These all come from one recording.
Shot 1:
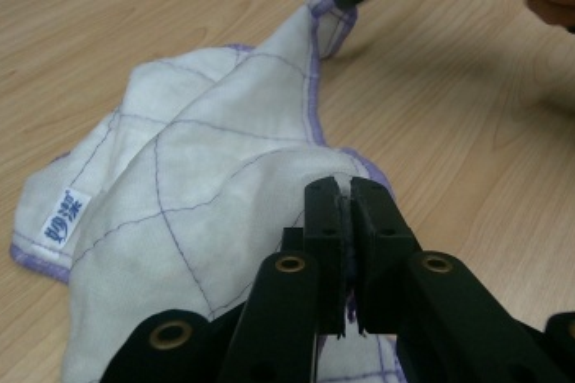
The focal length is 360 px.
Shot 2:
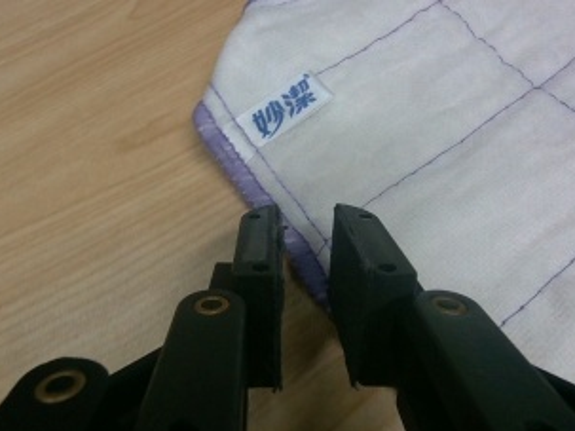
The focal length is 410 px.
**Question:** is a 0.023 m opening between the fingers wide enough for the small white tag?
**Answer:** Yep

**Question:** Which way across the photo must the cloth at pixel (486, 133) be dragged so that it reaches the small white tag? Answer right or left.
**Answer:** Left

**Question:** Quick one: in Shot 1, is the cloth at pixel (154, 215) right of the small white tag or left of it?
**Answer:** Right

